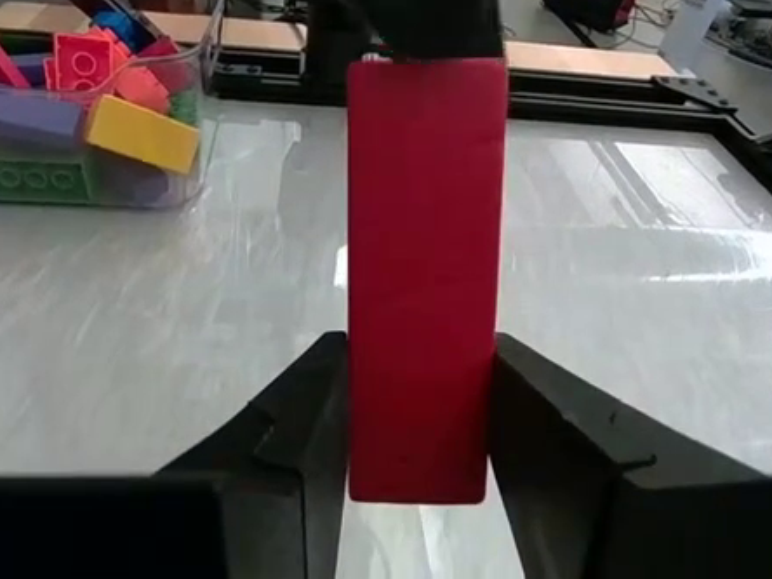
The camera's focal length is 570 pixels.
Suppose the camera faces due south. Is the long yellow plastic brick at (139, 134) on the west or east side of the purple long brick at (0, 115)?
west
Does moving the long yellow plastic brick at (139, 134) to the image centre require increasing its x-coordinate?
yes
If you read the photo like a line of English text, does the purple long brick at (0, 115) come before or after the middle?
before
